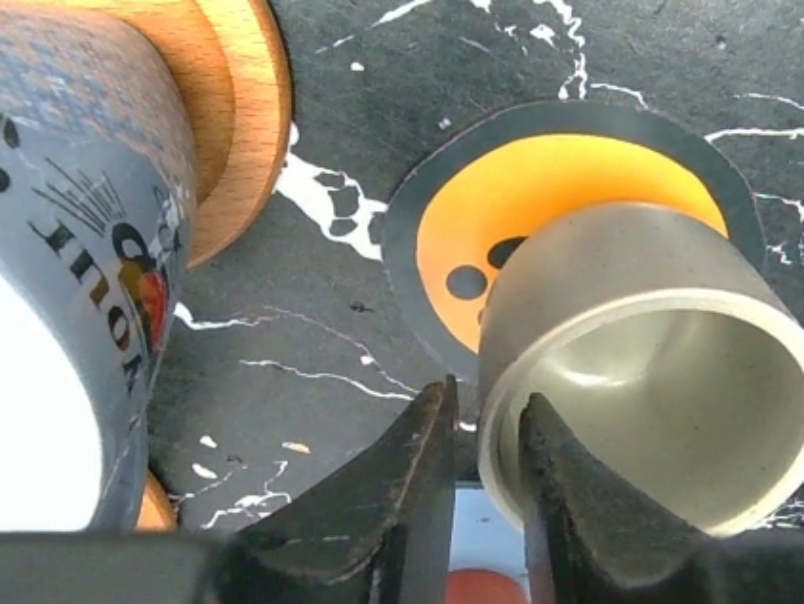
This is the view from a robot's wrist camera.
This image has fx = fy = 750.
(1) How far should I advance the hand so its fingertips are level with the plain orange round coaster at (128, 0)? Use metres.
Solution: 0.051
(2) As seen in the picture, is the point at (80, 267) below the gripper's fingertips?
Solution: no
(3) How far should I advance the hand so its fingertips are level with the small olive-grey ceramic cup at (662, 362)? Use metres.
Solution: 0.026
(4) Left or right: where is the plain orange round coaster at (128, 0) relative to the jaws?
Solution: left
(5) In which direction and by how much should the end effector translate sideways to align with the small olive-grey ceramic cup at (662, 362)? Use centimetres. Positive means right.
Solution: 4.2
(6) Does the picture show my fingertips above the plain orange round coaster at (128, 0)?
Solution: no
